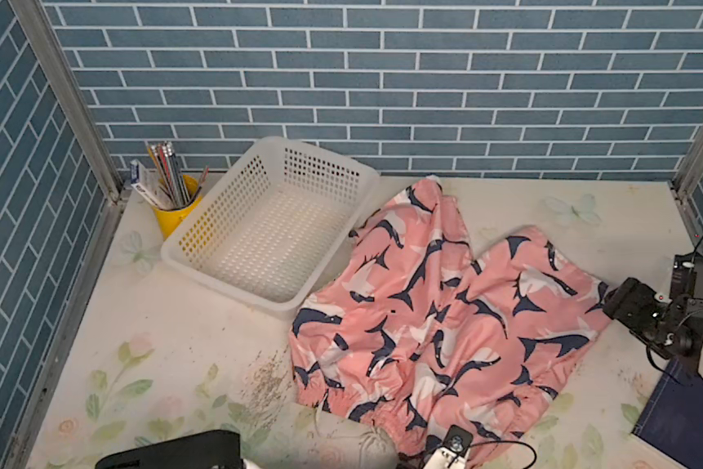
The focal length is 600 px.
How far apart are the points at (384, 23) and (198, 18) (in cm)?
30.5
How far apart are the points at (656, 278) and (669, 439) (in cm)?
31.1
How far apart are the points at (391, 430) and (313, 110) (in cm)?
59.9
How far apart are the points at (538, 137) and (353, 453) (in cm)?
67.9
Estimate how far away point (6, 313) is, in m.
0.92
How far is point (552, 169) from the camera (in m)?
1.24
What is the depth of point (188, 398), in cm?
94.1
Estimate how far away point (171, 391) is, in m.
0.95
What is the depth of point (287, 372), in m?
0.96
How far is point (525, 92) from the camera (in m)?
1.09
